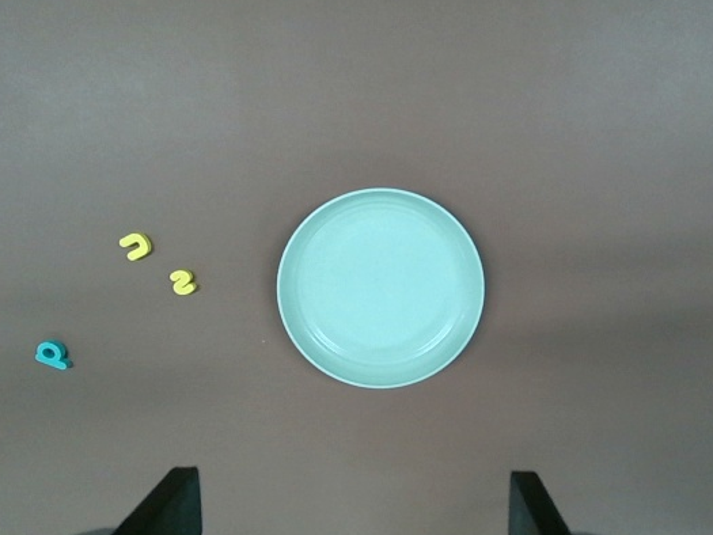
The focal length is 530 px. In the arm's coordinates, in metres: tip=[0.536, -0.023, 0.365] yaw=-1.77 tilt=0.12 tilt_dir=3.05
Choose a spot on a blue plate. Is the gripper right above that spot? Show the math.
Blue plate: at (380, 279)
Spot straight below the gripper: (374, 267)
Gap right in the image ≈ 0.005 m
Gap up in the image ≈ -0.011 m
Image right, in the arm's axes = (cos(yaw), sin(yaw)) = (cos(-1.77), sin(-1.77)) = (-0.198, -0.980)
Image up, in the arm's axes = (-sin(yaw), cos(yaw)) = (0.980, -0.198)
Move = gap right × image right + gap up × image up = 0.005 × (-0.198, -0.980) + (-0.011) × (0.980, -0.198) = (-0.012, -0.003) m
New position = tip + move = (0.536, -0.023) + (-0.012, -0.003) = (0.524, -0.026) m
Length of the move = √((-0.012)² + (-0.003)²) = 0.012 m
Lined up (within 0.02 m)? 0.012 < 0.02, so yes
